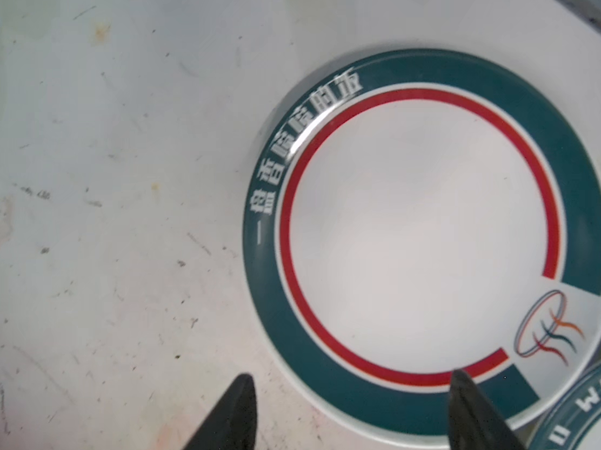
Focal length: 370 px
Is the green-rimmed plate at pixel (425, 216) leftward or rightward of the gripper?
Right.

would 0.06 m of forward travel leave the gripper short of the green-rimmed plate at pixel (425, 216)
Yes.

